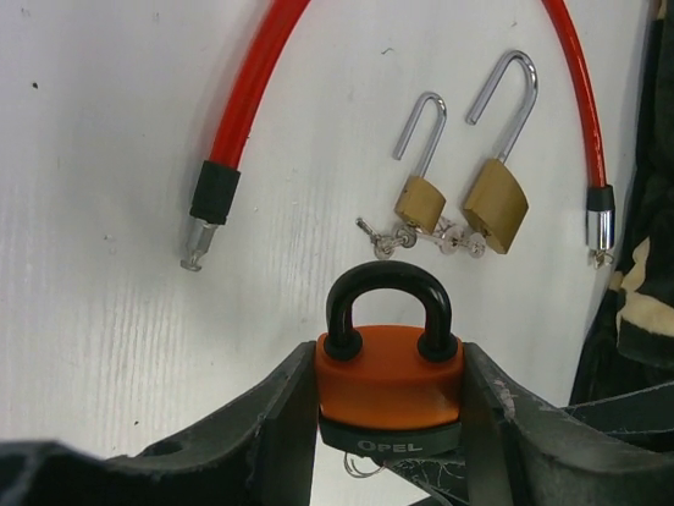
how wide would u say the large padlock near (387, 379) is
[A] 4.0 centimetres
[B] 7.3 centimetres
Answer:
[A] 4.0 centimetres
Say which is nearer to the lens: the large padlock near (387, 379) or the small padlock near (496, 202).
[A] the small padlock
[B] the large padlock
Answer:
[B] the large padlock
